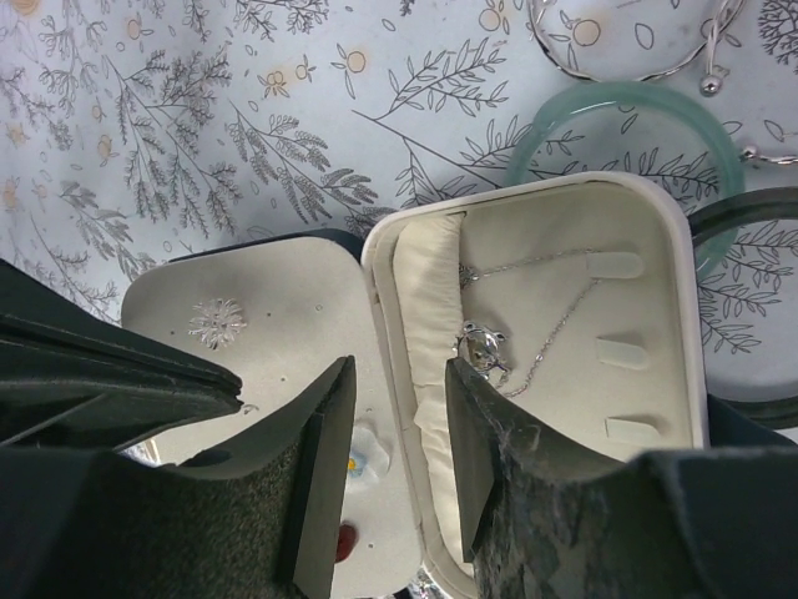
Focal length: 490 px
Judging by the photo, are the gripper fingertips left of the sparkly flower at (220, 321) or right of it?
right

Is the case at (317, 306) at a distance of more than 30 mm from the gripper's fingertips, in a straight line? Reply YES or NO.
YES

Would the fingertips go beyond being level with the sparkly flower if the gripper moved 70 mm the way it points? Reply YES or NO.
YES

